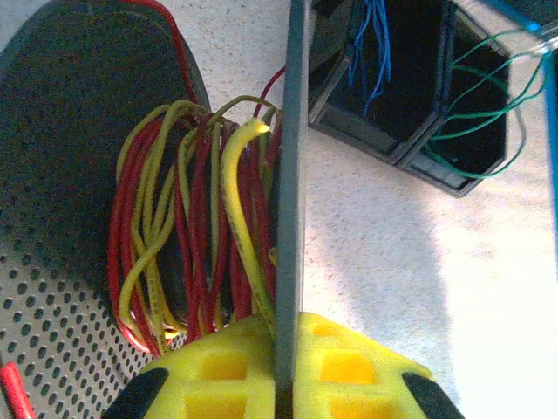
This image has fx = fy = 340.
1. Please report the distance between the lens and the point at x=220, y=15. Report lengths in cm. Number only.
30.5
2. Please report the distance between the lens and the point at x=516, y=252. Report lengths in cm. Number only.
52.2
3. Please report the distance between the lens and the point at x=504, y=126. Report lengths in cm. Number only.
38.5
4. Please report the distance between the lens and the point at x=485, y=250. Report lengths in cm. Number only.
47.9
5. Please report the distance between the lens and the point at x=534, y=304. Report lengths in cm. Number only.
53.4
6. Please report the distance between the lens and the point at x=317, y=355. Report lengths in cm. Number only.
6.9
